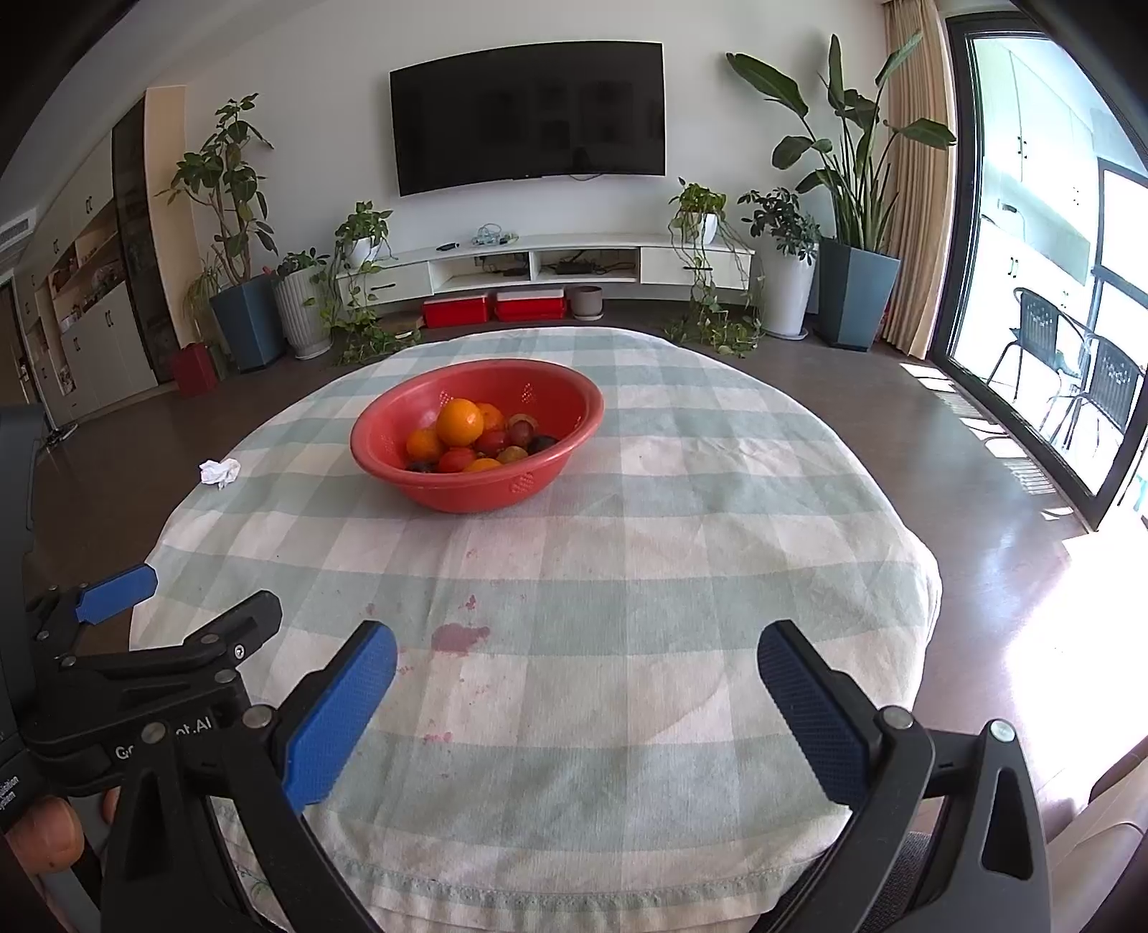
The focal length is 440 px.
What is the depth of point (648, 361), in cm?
52.1
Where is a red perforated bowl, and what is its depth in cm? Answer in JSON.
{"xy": [560, 396], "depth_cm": 37.4}
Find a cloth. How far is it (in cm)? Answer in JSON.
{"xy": [575, 753], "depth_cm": 18.4}
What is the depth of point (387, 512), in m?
0.323
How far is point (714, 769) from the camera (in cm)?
17.1
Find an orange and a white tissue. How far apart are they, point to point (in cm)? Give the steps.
Orange: pixel (460, 419), depth ≈ 33.3 cm
White tissue: pixel (221, 474), depth ≈ 34.9 cm
Offset in the image plane ≈ 28.1 cm
Depth offset = 34.9 - 33.3 = 1.6 cm
Straight-line distance = sqrt(offset in the image plane^2 + depth offset^2) = sqrt(28.1^2 + 1.6^2) = 28.1 cm
